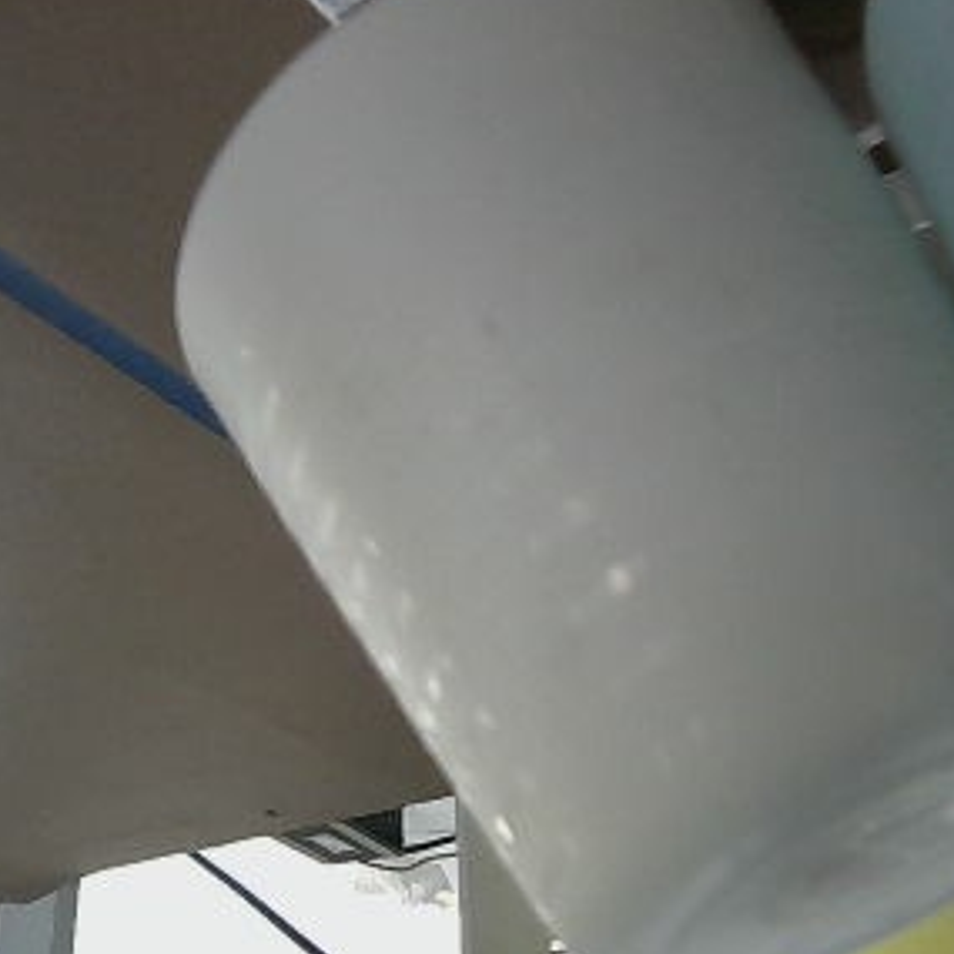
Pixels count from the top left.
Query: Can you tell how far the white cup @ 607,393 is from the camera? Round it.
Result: 5 in
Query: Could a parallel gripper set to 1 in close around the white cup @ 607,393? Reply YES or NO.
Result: NO
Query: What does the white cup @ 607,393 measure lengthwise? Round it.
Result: 4 in
